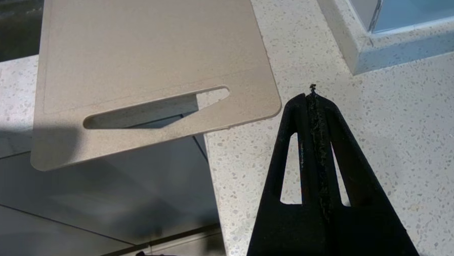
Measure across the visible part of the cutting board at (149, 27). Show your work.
Actual size ≈ 25.0 cm
Opposite edges: (39, 54), (250, 4)
Size in pixels = √((250 − 39)² + (54 − 4)²) = 217 px
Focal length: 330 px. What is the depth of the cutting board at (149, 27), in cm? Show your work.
Distance from the camera = focal length × actual size / size in pixels = 330 × 25.0 / 217 = 38.0 cm
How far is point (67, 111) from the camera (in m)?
0.338
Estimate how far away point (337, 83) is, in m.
0.348
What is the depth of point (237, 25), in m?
0.387
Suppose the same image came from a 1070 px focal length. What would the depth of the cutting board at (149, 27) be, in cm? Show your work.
Distance from the camera = focal length × actual size / size in pixels = 1070 × 25.0 / 217 = 123.3 cm
